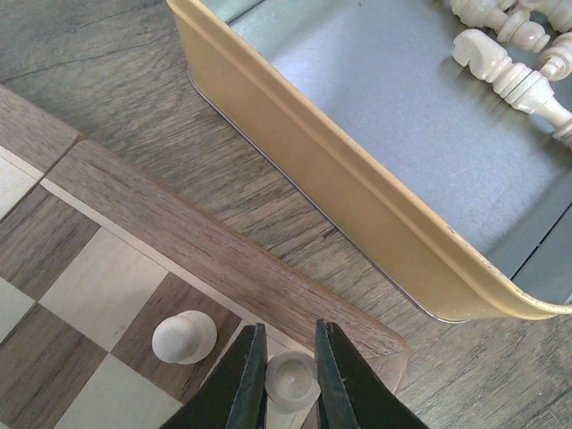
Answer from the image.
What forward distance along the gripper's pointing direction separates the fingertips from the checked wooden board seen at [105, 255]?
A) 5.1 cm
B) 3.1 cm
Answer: B
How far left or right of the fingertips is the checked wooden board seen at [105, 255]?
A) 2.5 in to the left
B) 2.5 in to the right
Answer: A
